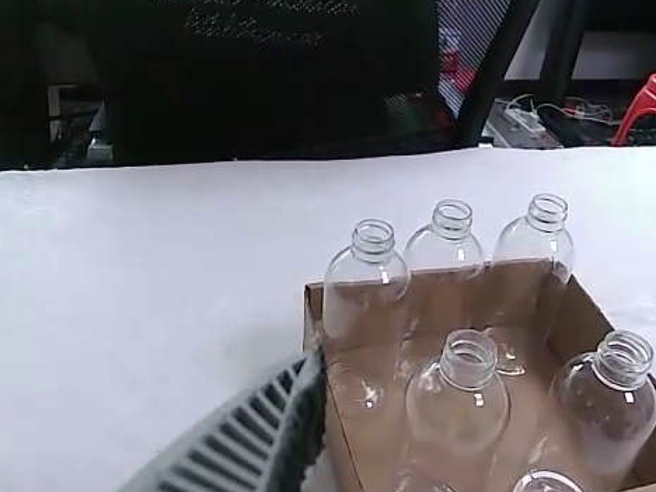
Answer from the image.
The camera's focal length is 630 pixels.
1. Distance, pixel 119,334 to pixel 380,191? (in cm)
The distance is about 23.8cm.
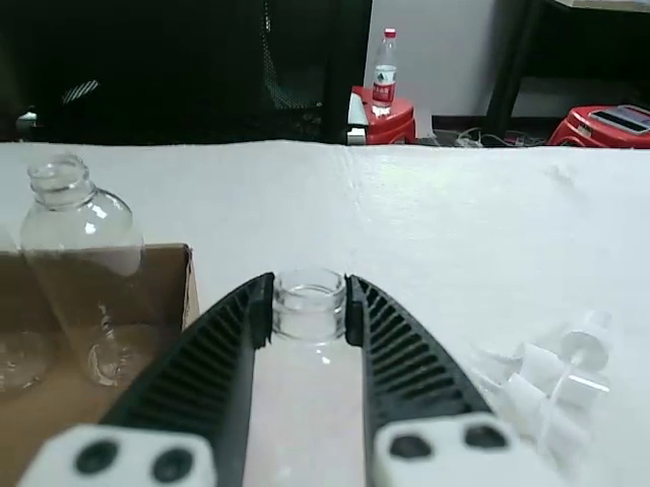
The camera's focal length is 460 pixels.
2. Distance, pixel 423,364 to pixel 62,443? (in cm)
The distance is about 6.9cm.
